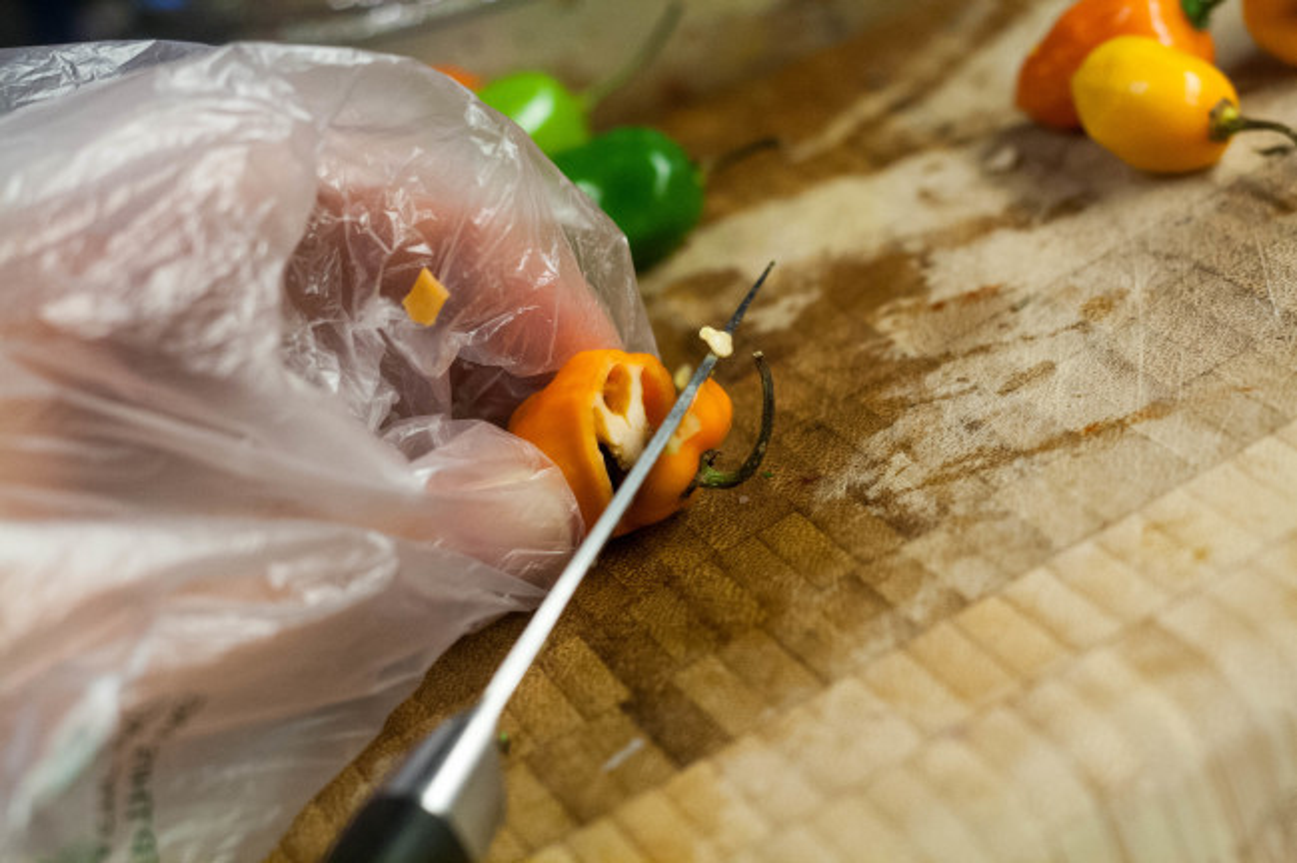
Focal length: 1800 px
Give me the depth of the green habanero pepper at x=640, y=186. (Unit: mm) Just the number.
419
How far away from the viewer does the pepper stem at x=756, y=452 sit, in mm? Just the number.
329
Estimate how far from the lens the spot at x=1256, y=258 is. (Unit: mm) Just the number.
365
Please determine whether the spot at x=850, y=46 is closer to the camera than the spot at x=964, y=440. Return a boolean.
false
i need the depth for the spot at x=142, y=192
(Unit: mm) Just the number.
300
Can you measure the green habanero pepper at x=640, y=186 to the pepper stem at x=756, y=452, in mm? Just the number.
110
